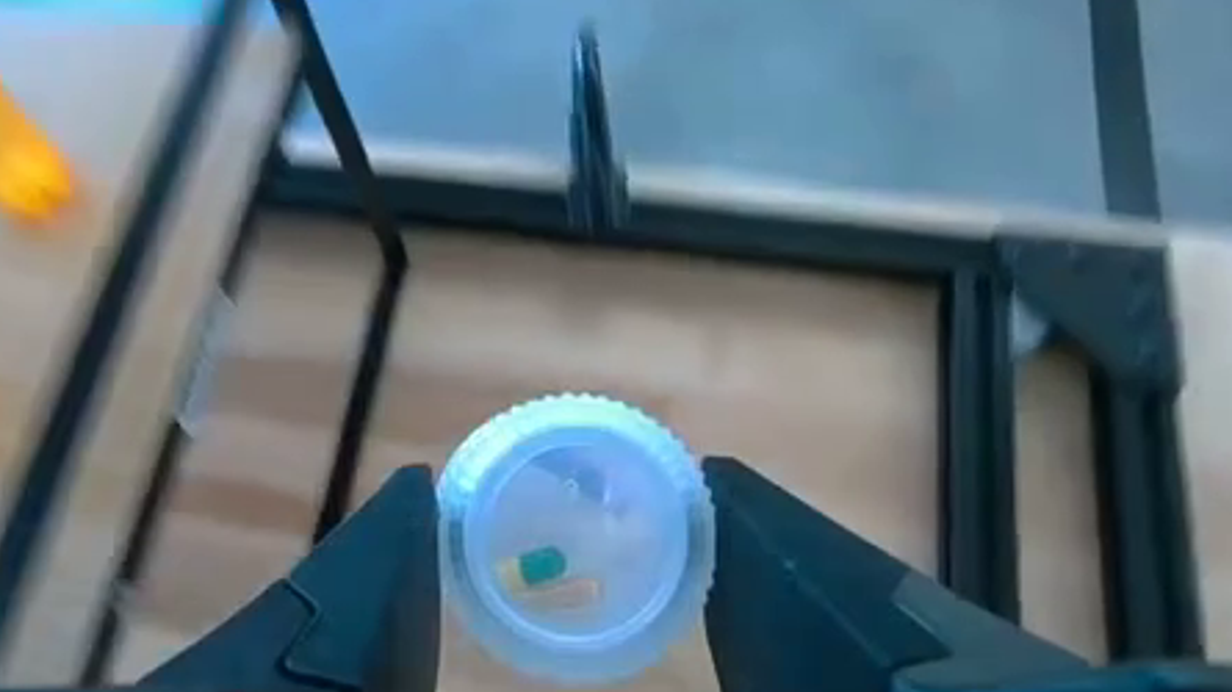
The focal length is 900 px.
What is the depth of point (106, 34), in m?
0.265
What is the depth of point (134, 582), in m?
0.206
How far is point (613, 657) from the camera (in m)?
0.100
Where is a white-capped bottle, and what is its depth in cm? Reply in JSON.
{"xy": [571, 535], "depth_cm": 10.3}
